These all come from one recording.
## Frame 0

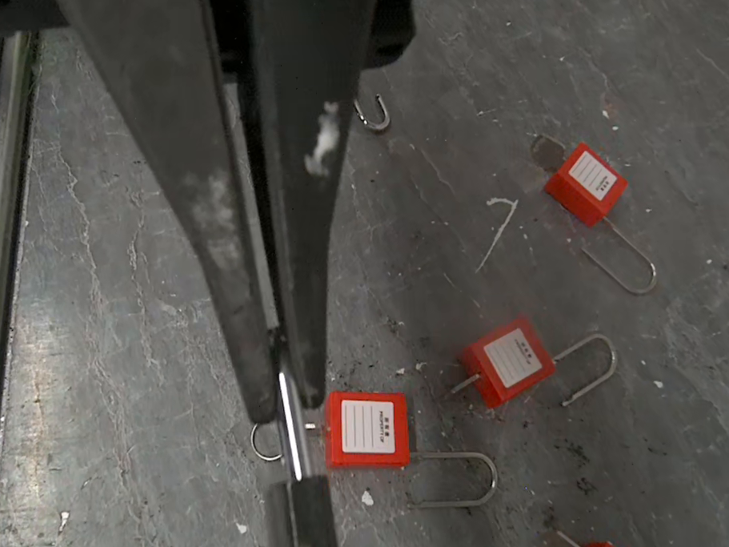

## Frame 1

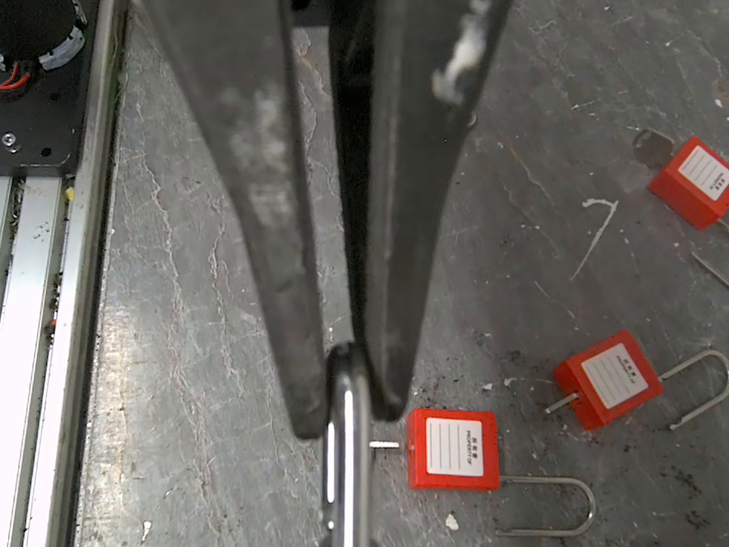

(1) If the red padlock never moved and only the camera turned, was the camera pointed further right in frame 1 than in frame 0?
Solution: yes
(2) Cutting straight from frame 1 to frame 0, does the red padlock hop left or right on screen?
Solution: right
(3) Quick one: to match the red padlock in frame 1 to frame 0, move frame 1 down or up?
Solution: up
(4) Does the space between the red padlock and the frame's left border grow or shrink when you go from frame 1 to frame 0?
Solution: grow
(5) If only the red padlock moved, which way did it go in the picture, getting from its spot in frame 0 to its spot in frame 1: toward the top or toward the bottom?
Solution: toward the bottom
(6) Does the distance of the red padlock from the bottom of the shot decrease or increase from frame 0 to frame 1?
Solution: decrease
